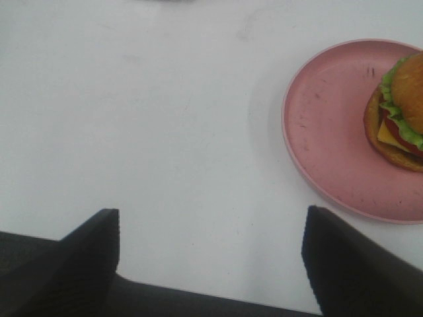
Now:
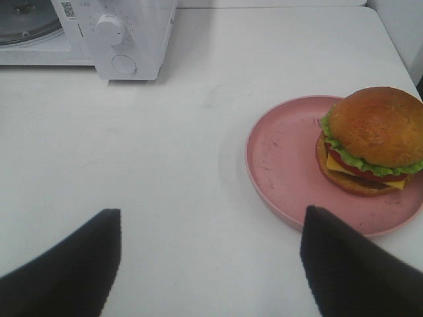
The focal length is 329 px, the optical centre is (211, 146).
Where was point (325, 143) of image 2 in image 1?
[381, 108]
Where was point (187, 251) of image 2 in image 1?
[206, 210]
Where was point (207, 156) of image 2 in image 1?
[236, 103]
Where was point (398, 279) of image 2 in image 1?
on the gripper
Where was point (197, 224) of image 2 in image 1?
[218, 182]
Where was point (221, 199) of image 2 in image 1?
[248, 157]
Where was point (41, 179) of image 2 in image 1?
[51, 110]
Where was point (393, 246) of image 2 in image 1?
out of view
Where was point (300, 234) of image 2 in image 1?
[331, 207]
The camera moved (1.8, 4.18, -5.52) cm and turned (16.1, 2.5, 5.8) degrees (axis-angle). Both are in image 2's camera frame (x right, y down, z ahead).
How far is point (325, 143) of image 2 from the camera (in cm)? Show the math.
In image 1: (381, 108)
Lens distortion: small
With the camera's turn undone = (381, 108) rotated by (-16.1, -2.5, -5.8) degrees = (363, 185)
Parallax in y = 185 - 143 = 42 px
Pixels from centre = 185 - 146 = 39 px
Depth = (focal length × move down - pixels from centre × move ahead) / parallax = (329 × 4.18 - 39 × (-5.52)) / 42 = (1375.22 - (-215.28)) / 42 = 1590.5 / 42 = 37.9 cm
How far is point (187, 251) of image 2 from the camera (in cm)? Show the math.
In image 1: (206, 210)
Lens distortion: small
With the camera's turn undone = (206, 210) rotated by (-16.1, -2.5, -5.8) degrees = (203, 315)
Parallax in y = 315 - 251 = 64 px
Pixels from centre = 315 - 146 = 169 px
Depth = (focal length × move down - pixels from centre × move ahead) / parallax = (329 × 4.18 - 169 × (-5.52)) / 64 = (1375.22 - (-932.88)) / 64 = 2308.1 / 64 = 36.1 cm
